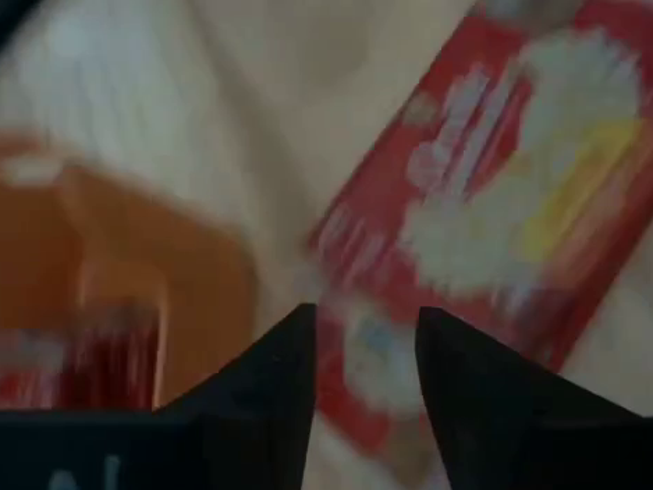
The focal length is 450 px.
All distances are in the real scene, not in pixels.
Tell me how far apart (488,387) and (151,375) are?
20.6 cm

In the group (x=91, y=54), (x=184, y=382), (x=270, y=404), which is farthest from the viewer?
(x=91, y=54)

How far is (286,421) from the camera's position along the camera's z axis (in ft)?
0.22

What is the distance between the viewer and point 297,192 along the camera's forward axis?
24.1cm

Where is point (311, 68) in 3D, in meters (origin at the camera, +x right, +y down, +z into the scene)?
(-0.008, -0.096, 0.246)

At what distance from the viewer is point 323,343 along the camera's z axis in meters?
0.22

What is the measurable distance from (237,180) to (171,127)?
70 millimetres

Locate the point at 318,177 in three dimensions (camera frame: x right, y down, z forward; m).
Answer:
(-0.004, -0.035, 0.236)

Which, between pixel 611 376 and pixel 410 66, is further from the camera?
pixel 410 66

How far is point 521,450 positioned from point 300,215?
188 mm

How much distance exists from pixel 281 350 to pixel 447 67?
16.8 centimetres

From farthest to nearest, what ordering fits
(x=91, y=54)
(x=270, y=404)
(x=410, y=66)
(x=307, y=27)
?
(x=91, y=54), (x=307, y=27), (x=410, y=66), (x=270, y=404)

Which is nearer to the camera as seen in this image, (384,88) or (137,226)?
(137,226)

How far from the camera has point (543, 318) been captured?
0.547ft

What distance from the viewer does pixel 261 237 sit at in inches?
9.79

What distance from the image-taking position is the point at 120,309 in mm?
242

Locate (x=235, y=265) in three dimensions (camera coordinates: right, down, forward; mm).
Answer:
(-46, 10, 230)

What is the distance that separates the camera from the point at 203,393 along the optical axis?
0.06m

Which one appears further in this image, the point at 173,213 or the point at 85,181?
the point at 173,213

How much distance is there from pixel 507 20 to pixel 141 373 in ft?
0.79

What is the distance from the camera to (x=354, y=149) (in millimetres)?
227

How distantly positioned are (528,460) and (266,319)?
0.626 ft

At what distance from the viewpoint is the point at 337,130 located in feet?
0.77
